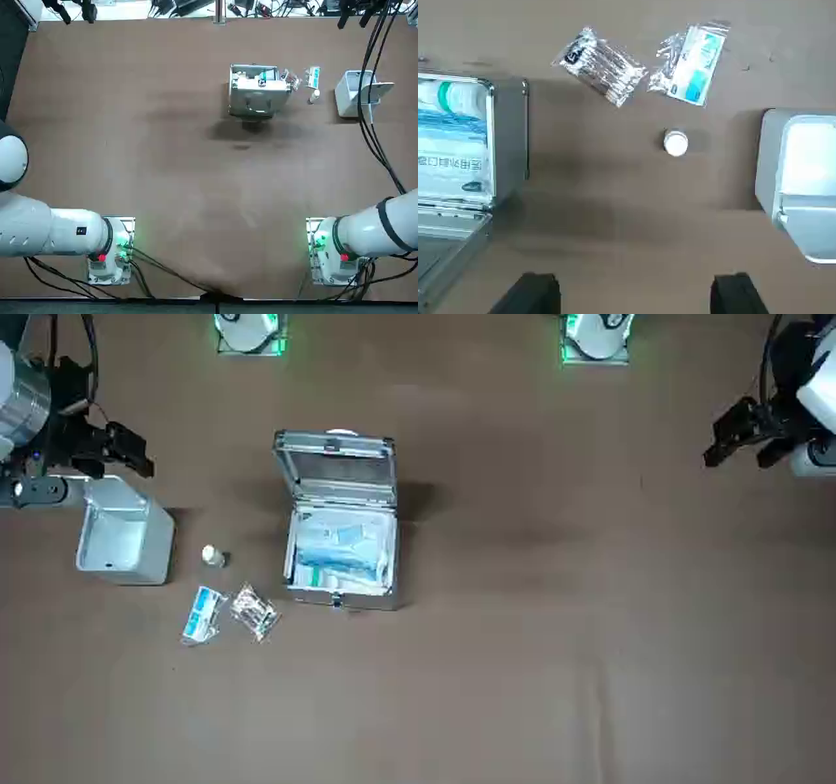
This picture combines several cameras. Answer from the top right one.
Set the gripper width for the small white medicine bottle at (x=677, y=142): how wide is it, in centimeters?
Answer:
I'd say 3.4 cm.
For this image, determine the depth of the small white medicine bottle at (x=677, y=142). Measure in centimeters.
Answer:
49.1 cm.
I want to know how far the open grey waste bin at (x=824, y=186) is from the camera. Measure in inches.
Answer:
21.6 in.
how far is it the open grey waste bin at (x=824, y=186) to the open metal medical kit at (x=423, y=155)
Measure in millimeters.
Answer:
Looks like 584 mm.
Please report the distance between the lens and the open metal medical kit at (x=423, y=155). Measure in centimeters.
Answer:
49.7 cm or so.
